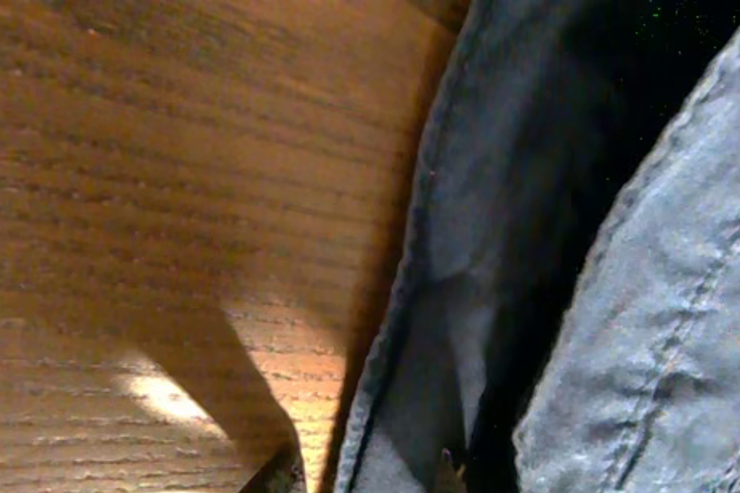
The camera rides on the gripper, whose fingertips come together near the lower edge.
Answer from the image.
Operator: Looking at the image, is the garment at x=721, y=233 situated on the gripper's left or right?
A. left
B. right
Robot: B
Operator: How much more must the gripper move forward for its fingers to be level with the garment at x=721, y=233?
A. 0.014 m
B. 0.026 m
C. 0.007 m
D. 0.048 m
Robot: D
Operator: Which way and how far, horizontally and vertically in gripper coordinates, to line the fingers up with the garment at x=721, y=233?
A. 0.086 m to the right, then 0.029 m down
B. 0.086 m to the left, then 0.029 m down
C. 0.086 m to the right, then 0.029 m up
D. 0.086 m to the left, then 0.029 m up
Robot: C
